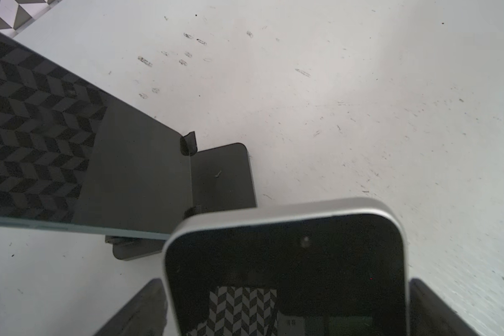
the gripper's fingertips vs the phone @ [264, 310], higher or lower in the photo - higher
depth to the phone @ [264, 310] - 9 centimeters
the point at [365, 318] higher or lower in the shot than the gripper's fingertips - lower
